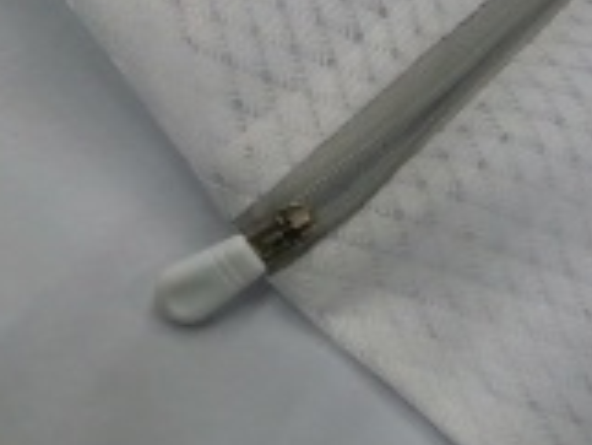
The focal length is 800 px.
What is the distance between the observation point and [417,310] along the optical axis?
14.8 cm

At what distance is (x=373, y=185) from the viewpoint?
0.496 feet

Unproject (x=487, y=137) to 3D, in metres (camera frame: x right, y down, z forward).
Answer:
(0.036, -0.016, 0.157)

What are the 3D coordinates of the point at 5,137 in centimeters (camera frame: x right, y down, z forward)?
(-5.4, -1.6, 14.4)

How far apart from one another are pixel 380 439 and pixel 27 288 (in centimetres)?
6.7

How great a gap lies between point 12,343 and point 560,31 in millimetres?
125

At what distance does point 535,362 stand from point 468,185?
33 millimetres

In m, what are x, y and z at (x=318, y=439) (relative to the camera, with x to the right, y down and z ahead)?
(0.003, 0.037, 0.140)

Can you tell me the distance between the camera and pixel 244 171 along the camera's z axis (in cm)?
14.5

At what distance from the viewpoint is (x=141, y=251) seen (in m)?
0.14

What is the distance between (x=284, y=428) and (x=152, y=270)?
0.04m

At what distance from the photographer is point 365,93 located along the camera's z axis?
151 mm

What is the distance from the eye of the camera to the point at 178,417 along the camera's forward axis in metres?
0.14

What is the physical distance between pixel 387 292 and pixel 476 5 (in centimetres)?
6.1

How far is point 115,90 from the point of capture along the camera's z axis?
0.15 m

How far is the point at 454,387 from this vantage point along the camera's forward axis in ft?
0.48

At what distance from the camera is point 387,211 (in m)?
0.15

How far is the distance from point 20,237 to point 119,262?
0.73 inches
